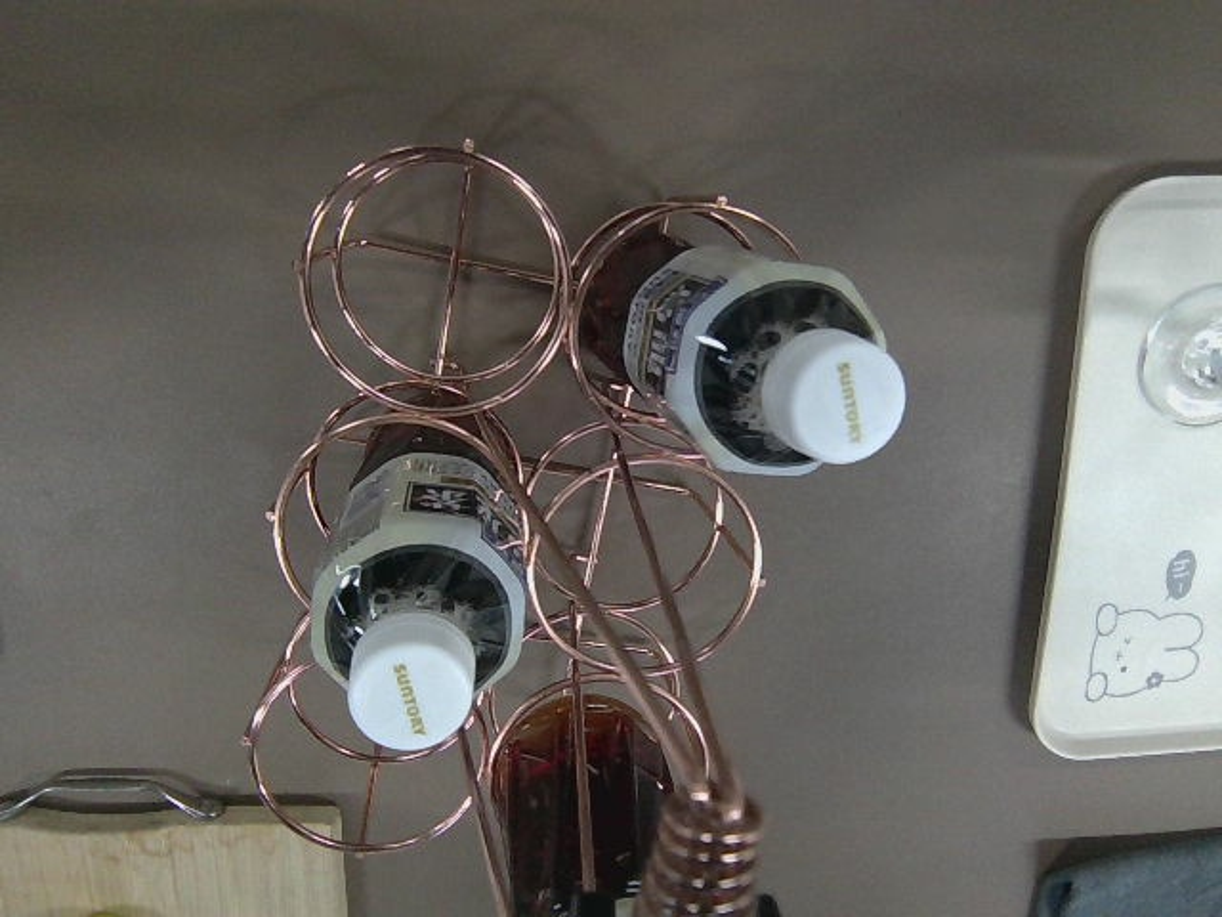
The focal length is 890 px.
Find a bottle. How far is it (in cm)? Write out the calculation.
Location: (760, 352)
Edge pixels: (718, 466), (767, 257)
Size in the image = √((767 − 718)² + (466 − 257)²) = 215 px
Real size ≈ 6.0 cm
Depth = focal length × real size ÷ size in the image = 890 × 6.0 ÷ 215 = 24.8 cm
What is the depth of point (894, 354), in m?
0.424
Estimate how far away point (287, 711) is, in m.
0.457
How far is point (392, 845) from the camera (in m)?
0.478
